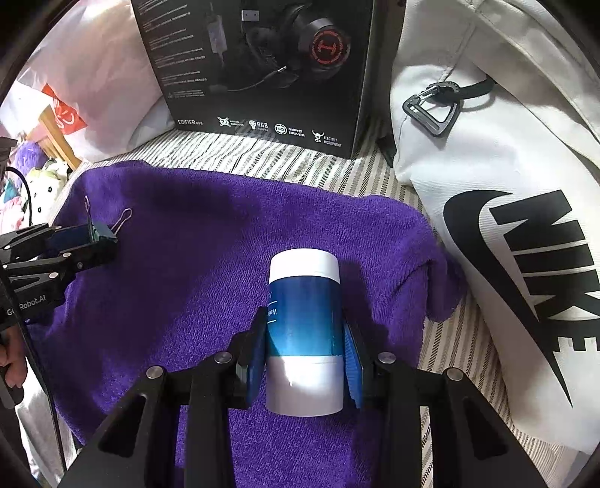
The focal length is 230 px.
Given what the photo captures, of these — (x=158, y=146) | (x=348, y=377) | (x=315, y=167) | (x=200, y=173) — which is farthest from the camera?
(x=158, y=146)

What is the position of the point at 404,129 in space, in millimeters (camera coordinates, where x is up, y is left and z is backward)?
(84, -66, -127)

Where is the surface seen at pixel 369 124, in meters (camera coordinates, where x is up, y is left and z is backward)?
(0.138, -0.068, -0.208)

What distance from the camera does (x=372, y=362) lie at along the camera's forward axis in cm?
7.3

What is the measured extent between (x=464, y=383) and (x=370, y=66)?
174 millimetres

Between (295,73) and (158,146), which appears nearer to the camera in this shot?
(295,73)

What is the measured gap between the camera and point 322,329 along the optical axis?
9.0 cm

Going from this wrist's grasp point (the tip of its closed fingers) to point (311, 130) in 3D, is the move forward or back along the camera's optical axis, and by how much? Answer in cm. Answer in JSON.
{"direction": "forward", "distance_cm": 4.2}

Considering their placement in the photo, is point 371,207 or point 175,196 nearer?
point 371,207

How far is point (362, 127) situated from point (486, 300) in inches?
6.37

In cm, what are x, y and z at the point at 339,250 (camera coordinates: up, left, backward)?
(0.3, -1.9, -12.6)

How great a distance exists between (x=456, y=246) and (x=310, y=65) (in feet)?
0.493

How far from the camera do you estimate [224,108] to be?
0.568 feet

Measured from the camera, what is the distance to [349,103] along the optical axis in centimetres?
13.6

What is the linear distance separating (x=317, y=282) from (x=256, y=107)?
0.160 meters

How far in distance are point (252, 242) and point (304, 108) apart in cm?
11.1

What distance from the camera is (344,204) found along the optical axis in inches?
4.62

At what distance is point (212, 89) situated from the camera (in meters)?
0.154

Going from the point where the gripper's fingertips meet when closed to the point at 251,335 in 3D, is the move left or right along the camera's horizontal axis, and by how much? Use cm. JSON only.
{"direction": "left", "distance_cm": 2.3}

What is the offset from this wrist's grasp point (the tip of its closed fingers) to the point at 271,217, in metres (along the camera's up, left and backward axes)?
(0.059, 0.020, -0.003)

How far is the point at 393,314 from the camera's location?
0.104 m

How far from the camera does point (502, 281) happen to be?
8.6 cm

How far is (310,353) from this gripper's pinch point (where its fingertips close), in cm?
4.5

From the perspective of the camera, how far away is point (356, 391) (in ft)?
0.221

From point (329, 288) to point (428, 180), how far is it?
0.092 meters

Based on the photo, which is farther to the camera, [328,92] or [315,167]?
[315,167]

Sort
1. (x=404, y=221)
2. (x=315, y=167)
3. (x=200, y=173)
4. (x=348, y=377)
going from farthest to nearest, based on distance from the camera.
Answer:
(x=315, y=167) > (x=200, y=173) > (x=404, y=221) > (x=348, y=377)
